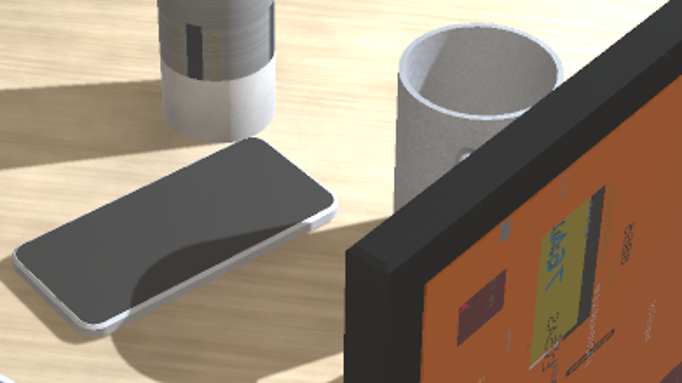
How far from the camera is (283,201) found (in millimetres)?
1014

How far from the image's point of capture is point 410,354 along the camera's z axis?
0.313 meters

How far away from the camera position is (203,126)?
105.6 centimetres

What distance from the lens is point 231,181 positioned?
102.5 cm

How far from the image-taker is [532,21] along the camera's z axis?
3.778ft

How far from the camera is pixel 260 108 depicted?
106.1 cm

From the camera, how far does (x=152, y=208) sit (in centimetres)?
100.8

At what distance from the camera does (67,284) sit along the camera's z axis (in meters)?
0.964

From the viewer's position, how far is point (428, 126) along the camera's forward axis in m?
0.914
